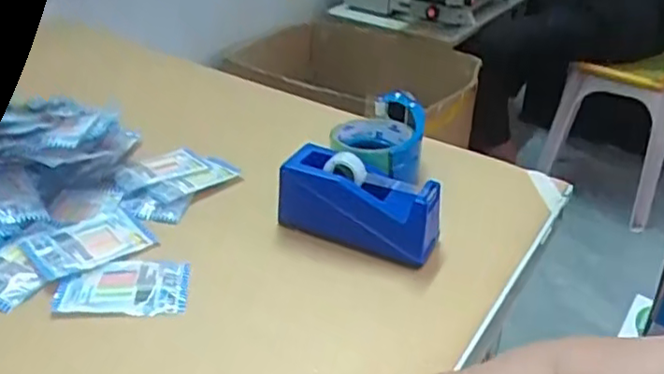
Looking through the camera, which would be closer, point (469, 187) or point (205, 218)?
point (205, 218)

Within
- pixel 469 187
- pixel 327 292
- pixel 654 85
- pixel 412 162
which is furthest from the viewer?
pixel 654 85

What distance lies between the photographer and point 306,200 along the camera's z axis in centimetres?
60.2

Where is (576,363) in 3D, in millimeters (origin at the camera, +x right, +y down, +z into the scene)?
(121, 87, 313)

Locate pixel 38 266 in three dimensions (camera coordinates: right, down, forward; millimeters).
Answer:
(-247, 67, 534)

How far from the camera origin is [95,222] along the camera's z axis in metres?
0.595

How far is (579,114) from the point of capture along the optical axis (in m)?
1.770

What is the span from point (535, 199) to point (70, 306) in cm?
53.9

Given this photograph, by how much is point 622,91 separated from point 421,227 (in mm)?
1233

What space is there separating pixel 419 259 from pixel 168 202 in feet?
0.839

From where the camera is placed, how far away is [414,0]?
5.016 ft

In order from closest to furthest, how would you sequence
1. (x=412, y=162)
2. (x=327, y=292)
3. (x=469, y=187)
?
(x=327, y=292), (x=412, y=162), (x=469, y=187)

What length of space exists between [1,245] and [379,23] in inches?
46.09

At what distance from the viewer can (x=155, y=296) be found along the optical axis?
20.40 inches

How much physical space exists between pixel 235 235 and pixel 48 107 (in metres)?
0.243

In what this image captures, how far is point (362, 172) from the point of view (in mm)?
590

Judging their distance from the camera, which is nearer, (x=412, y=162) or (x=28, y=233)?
(x=28, y=233)

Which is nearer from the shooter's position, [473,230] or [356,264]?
[356,264]

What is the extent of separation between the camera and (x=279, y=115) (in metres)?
0.878

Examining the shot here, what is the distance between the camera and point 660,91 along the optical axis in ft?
5.167

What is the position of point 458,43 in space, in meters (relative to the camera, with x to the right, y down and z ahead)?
(0.303, -0.343, 1.514)

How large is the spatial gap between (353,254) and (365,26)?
1067mm

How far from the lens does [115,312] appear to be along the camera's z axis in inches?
19.90
